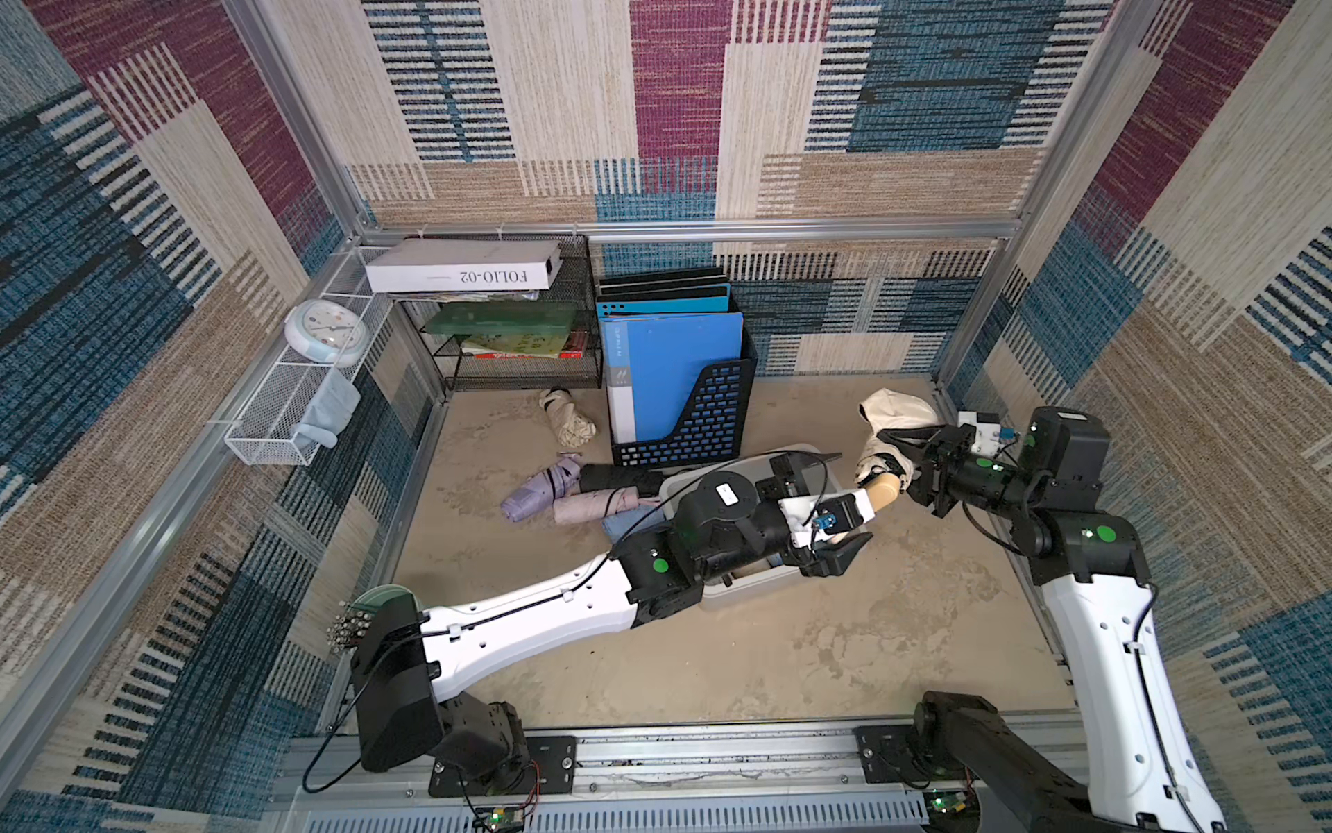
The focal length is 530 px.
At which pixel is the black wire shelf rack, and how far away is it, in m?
(550, 338), 1.040 m
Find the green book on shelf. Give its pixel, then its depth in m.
(464, 318), 0.994 m
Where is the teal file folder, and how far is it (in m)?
(714, 298), 0.956 m
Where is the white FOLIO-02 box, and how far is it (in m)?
(537, 263), 0.806 m
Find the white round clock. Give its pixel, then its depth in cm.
(331, 334), 76.6 cm
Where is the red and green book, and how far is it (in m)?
(572, 346), 1.035 m
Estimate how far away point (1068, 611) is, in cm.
45.2
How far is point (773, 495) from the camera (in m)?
0.585
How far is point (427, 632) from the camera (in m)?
0.428
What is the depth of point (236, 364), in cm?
69.3
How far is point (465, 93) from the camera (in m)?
0.788
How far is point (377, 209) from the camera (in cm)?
92.6
